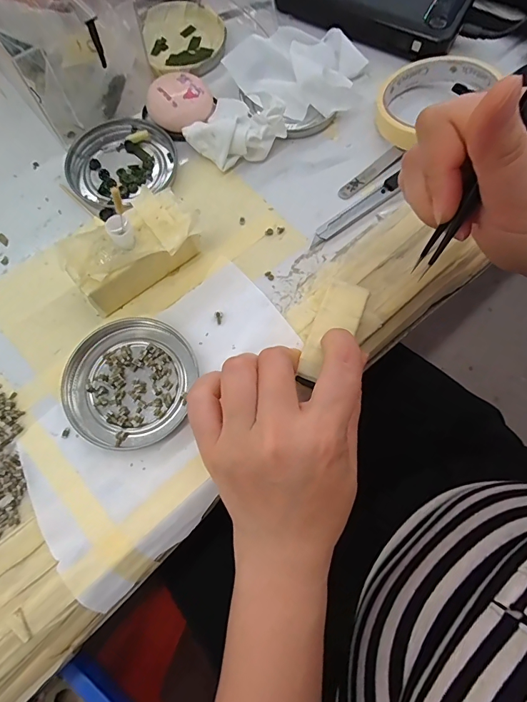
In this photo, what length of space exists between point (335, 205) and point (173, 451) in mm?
204

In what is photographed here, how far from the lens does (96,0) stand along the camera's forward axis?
29.3 centimetres

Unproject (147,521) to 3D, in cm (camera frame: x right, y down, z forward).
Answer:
(-6.5, 9.5, 22.3)

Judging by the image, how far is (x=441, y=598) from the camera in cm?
25.6

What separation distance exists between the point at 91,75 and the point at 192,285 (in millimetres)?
170

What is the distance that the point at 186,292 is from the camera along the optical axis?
0.27 m

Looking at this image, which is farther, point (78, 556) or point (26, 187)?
point (26, 187)

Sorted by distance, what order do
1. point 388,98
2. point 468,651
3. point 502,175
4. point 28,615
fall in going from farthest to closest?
point 388,98 > point 28,615 > point 468,651 > point 502,175

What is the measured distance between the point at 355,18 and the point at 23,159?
288 millimetres

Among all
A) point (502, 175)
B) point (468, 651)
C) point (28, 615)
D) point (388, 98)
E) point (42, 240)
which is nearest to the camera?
point (502, 175)

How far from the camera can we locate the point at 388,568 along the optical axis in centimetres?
30.3

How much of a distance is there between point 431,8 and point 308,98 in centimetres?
12.4

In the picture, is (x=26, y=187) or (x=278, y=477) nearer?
(x=278, y=477)

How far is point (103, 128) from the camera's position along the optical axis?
0.31m

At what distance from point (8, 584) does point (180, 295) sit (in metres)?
0.19

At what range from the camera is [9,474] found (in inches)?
8.96

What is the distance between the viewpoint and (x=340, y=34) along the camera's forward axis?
322 millimetres

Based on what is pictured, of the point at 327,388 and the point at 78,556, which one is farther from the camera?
the point at 78,556

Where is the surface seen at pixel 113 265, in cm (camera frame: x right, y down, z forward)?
(-8.9, -5.1, 23.7)

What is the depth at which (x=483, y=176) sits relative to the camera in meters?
0.16

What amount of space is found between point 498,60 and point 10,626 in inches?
20.98

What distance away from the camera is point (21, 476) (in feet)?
0.74

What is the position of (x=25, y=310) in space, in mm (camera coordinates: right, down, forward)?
(-158, -27, 265)
